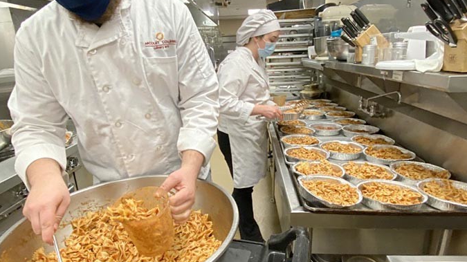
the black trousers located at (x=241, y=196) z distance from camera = 2009 millimeters
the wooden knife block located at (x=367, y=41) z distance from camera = 1565 millimeters
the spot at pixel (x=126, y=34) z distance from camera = 885 millimeters
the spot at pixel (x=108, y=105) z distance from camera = 895 millimeters
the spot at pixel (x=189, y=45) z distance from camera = 944 millimeters
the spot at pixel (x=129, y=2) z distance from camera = 911 millimeters
